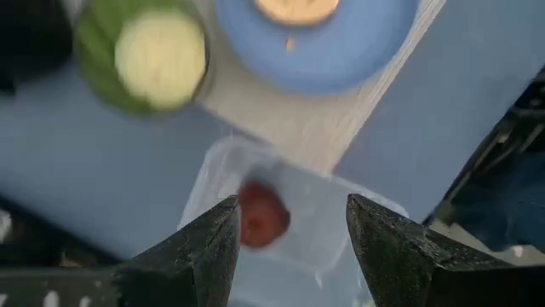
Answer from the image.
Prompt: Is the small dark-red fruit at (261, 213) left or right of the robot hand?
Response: Left

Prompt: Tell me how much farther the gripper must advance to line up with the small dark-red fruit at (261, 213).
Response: Approximately 13.7 cm

